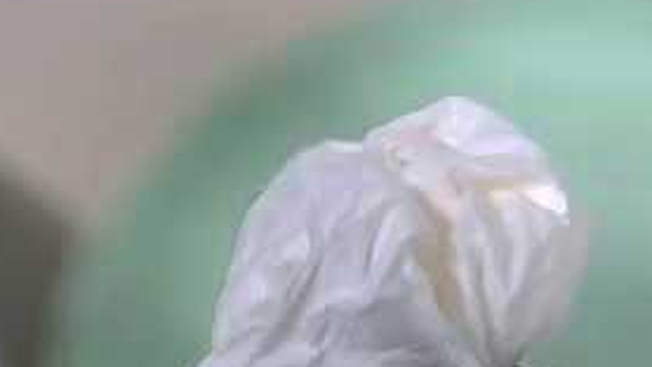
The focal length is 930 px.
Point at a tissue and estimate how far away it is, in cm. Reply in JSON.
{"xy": [398, 269], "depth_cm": 9.4}
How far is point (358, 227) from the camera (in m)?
0.099
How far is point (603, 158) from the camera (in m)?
0.212
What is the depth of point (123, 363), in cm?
18.7
